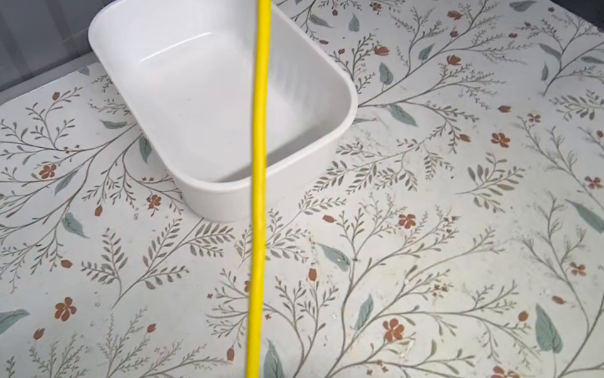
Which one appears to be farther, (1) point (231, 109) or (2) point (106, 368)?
(1) point (231, 109)

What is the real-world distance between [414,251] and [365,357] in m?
0.092

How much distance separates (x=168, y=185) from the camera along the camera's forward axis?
1.193 feet

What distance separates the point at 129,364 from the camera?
0.904ft

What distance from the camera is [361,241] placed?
1.143 feet

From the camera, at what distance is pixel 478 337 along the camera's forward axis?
1.023 feet

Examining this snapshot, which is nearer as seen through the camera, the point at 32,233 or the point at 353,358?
the point at 353,358

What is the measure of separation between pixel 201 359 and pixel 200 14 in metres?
0.332

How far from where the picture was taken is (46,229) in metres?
0.328

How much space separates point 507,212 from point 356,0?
11.63 inches

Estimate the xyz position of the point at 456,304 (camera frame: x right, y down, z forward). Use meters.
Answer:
(0.111, 0.081, 0.325)

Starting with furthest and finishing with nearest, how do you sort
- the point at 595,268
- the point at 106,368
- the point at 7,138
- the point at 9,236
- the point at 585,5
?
the point at 585,5
the point at 7,138
the point at 595,268
the point at 9,236
the point at 106,368

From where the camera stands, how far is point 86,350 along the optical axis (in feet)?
0.912

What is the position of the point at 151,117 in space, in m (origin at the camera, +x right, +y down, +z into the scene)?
(-0.148, -0.064, 0.401)

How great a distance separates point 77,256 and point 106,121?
0.140 meters

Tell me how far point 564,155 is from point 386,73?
175mm

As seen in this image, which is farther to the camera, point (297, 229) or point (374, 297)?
point (297, 229)

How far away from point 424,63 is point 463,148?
4.35 inches

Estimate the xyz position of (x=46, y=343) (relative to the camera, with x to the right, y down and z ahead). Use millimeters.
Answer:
(-185, 104, 277)

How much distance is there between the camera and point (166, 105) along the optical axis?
1.352ft

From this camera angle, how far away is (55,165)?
0.366m

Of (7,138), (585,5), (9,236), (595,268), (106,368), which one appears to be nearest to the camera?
(106,368)

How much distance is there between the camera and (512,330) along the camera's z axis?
318mm
